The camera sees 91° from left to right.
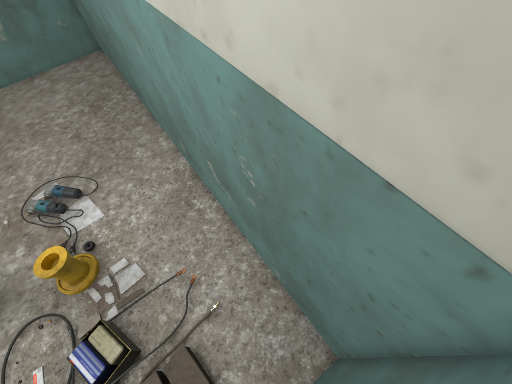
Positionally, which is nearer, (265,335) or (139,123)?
(265,335)

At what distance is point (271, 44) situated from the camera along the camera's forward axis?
296mm

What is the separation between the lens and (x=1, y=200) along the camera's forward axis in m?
1.604

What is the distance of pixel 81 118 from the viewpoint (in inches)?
78.84

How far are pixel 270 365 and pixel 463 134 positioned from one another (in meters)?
1.110

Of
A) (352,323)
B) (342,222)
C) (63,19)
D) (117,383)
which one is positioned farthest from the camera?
(63,19)

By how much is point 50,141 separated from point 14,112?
63.4 cm

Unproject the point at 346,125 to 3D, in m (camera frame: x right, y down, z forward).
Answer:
(0.095, -0.070, 0.266)

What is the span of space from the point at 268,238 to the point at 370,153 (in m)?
0.650

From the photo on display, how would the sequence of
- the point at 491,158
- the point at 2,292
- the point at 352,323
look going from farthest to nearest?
1. the point at 2,292
2. the point at 352,323
3. the point at 491,158

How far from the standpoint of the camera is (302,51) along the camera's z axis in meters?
0.261

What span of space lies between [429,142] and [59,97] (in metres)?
2.825

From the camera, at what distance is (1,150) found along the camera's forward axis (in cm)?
187.2

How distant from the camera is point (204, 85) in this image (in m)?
0.565

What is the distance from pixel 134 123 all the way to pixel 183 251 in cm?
115.9

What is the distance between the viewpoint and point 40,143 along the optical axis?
187.8 centimetres

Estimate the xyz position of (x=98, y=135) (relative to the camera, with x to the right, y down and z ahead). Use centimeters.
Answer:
(-116.5, -41.8, 187.1)

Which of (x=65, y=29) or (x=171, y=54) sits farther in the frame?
(x=65, y=29)

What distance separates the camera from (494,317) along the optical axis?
0.780 ft

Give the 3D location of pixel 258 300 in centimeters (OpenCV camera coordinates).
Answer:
(1.1, 49.1, 114.4)

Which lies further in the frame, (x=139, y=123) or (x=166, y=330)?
(x=139, y=123)

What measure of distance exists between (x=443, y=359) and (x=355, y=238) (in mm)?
190

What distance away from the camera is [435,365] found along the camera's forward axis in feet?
1.121
